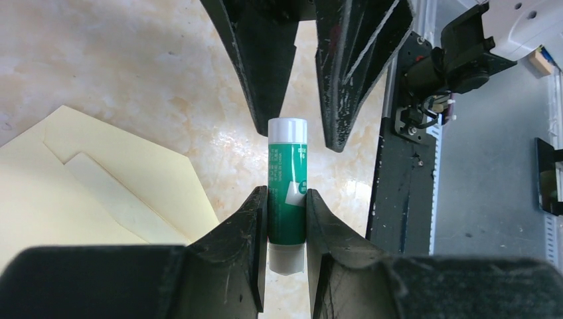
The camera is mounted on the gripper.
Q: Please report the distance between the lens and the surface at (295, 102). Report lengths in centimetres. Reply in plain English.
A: The distance between the lens and the surface at (295, 102) is 37.5 centimeters.
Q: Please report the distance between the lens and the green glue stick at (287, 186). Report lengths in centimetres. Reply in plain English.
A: The distance between the lens and the green glue stick at (287, 186) is 13.4 centimeters.
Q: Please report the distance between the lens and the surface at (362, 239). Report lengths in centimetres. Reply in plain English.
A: The distance between the lens and the surface at (362, 239) is 8.3 centimeters.
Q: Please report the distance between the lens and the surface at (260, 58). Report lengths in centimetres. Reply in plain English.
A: The distance between the lens and the surface at (260, 58) is 16.5 centimeters.
